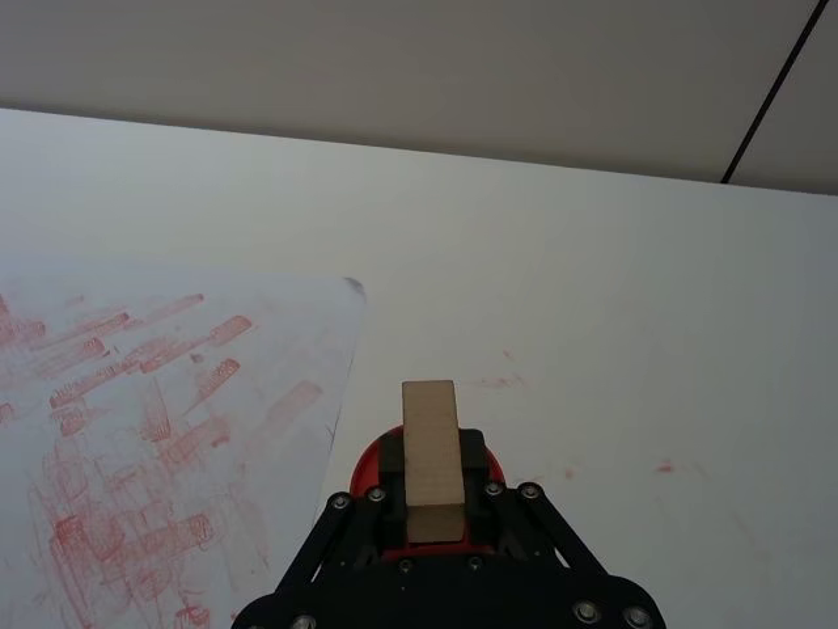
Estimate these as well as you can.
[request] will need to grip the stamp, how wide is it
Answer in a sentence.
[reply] The real width of the stamp is roughly 17 millimetres.
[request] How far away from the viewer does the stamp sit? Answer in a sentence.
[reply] In this image, the depth of the stamp is roughly 154 millimetres.
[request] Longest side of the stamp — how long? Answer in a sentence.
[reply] The maximum extent of the stamp is roughly 48 millimetres.
